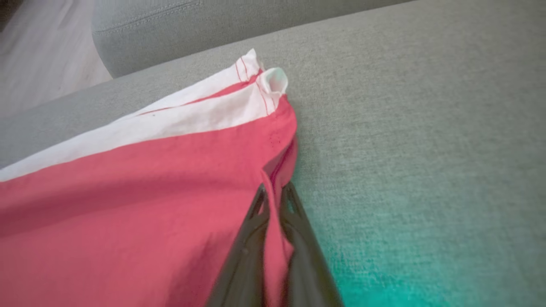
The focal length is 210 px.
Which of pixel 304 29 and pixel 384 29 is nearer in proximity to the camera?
pixel 384 29

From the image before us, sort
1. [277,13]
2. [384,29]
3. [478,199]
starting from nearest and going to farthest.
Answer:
[478,199] < [384,29] < [277,13]

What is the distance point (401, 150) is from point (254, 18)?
0.930 feet

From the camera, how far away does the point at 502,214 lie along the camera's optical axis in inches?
3.00

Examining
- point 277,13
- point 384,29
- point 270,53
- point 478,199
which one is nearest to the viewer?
point 478,199

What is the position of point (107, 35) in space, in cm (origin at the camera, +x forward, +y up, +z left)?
(31.6, 21.1, 25.8)

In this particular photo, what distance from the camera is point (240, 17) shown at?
0.925 feet

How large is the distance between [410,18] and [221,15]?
24.7 centimetres

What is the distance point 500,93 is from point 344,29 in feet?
0.324

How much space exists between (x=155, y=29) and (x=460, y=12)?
357 mm

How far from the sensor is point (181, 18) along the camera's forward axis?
29.0 cm

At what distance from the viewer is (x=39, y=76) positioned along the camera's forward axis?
3.426ft

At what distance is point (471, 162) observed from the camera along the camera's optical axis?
0.280 ft

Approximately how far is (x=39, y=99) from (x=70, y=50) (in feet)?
0.997

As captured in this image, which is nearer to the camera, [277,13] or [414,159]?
[414,159]

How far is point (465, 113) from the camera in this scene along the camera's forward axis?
0.094 m

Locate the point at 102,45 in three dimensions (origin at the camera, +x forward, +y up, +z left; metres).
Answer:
(0.328, 0.202, 0.277)

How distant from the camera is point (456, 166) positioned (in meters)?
0.086

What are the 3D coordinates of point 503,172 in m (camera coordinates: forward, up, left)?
(0.082, -0.001, -0.094)

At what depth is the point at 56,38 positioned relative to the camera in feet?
3.779

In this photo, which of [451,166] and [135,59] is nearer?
[451,166]

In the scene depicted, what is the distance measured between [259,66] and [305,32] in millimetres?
45

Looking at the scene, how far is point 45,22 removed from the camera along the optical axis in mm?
1309
